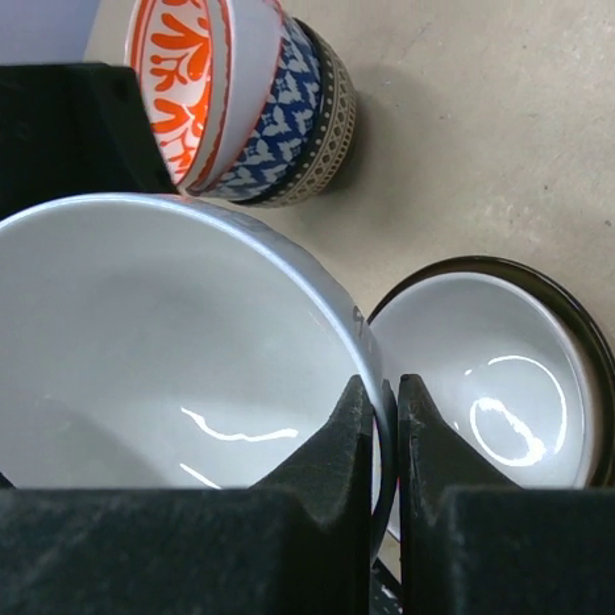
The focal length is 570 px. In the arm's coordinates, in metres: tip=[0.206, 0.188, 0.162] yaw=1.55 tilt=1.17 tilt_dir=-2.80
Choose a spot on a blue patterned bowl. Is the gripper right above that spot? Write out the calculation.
Blue patterned bowl: pixel (278, 137)
Spot straight below the gripper: (579, 391)
Error right in the image ~ -0.125 m
Error up in the image ~ 0.130 m
Image right, in the arm's axes = (cos(yaw), sin(yaw)) = (cos(1.55), sin(1.55)) = (0.021, 1.000)
Image up, in the arm's axes = (-sin(yaw), cos(yaw)) = (-1.000, 0.021)
Move = error right * image right + error up * image up = -0.125 * (0.021, 1.000) + 0.130 * (-1.000, 0.021) = (-0.133, -0.122) m
New position = tip + move = (0.206, 0.188) + (-0.133, -0.122) = (0.073, 0.066) m
Distance to move = sqrt((-0.133)**2 + (-0.122)**2) = 0.180 m
Lined up (within 0.02 m)? 0.180 >= 0.02, so no
